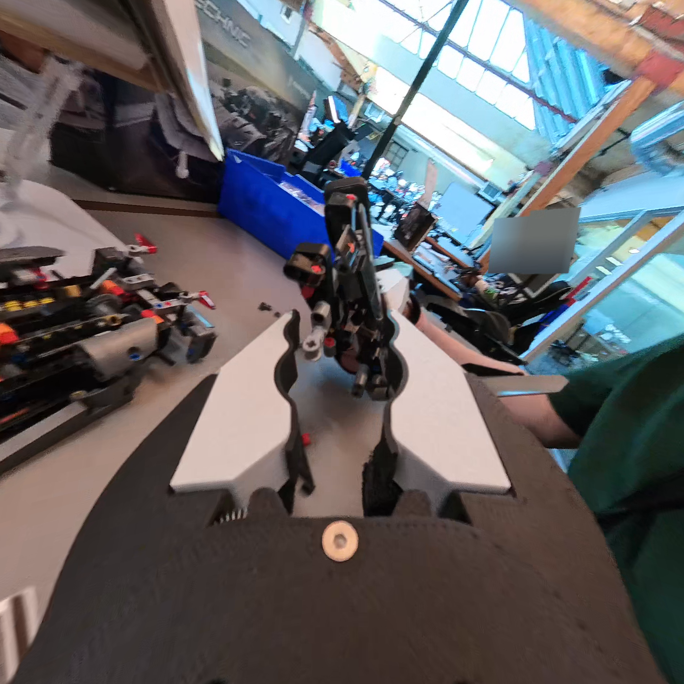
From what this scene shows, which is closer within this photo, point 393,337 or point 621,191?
point 393,337

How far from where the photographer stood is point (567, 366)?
3.90 metres

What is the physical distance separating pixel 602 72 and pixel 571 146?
166.5cm

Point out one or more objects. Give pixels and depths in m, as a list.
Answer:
- green sleeve [629, 425]: 0.305 m
- large car chassis [74, 333]: 0.175 m
- blue bin [266, 214]: 0.494 m

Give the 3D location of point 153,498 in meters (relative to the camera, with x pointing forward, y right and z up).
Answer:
(0.059, -0.039, -0.032)

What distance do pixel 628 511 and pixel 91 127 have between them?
698mm

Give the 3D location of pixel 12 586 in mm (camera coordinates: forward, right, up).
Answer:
(118, -135, -100)

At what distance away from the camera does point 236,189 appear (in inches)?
19.29

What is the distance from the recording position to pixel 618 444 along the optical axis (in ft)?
1.00

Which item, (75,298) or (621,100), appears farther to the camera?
(621,100)

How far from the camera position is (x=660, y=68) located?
2751 millimetres

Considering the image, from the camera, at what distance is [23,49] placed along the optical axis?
42.6 cm

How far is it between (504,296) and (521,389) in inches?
72.94

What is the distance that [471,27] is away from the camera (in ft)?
15.19

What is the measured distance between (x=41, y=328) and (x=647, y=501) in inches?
19.00

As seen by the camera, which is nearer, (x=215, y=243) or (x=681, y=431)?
(x=681, y=431)

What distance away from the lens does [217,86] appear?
1.362 feet

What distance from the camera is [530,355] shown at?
3970 millimetres
